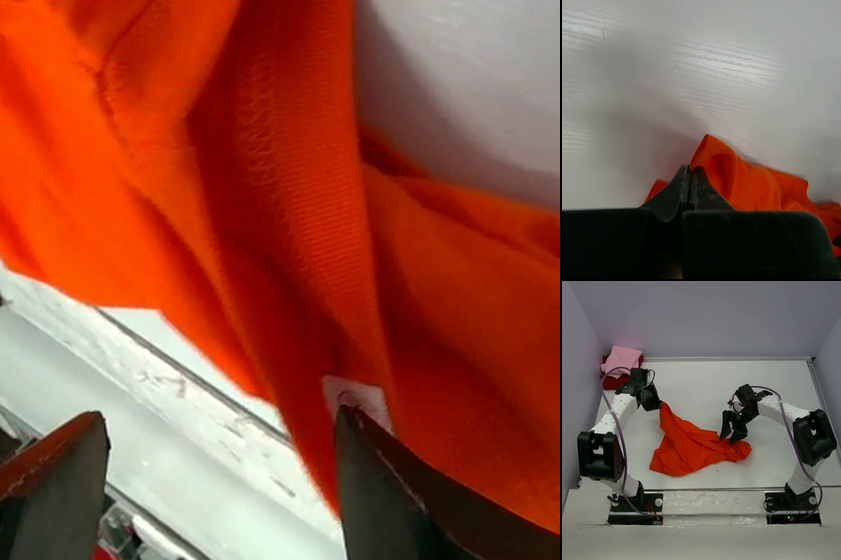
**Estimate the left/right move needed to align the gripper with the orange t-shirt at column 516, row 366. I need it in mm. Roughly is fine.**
62mm to the right

